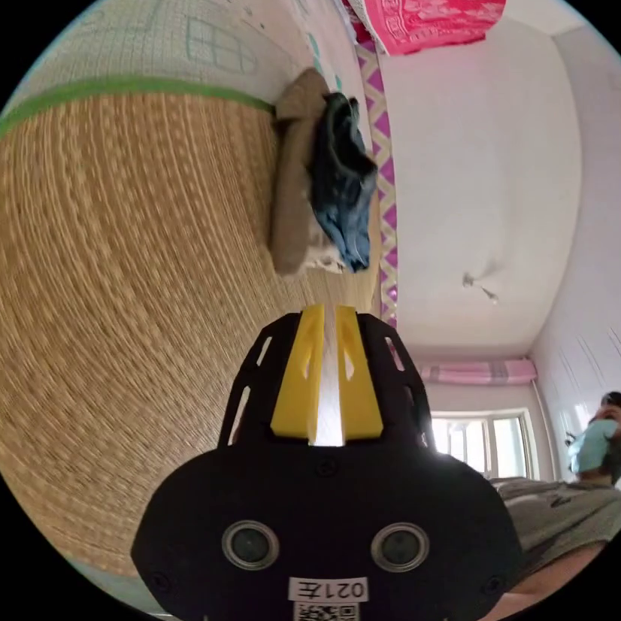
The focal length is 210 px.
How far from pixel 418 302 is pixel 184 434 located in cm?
293.1

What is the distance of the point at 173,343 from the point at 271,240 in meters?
0.242

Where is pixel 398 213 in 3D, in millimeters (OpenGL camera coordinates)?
(960, 1070, -2069)

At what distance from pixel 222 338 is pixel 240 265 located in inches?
4.93

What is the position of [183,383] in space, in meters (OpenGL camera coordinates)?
(-0.174, -0.097, -0.251)

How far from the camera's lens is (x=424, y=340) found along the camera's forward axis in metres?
3.002

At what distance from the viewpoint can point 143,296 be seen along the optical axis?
0.201 meters

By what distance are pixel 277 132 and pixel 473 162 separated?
2.254m

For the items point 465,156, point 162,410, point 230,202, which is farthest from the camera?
point 465,156

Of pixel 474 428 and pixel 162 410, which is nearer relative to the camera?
pixel 162 410

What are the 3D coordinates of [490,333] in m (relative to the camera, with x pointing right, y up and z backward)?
(2.632, -0.357, -2.410)

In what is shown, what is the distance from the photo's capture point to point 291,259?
14.79 inches

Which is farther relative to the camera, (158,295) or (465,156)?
(465,156)

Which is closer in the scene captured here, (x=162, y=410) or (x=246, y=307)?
(x=162, y=410)

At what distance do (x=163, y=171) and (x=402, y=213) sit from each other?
93.74 inches

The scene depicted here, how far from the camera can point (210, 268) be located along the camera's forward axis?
0.291 m

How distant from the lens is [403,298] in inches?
106.72

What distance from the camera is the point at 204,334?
0.952 feet

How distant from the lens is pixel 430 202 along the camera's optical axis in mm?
1844

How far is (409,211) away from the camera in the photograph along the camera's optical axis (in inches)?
78.92

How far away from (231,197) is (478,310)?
313.3 cm

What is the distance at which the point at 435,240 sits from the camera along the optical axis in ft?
6.781

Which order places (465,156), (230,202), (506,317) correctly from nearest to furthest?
(230,202)
(465,156)
(506,317)
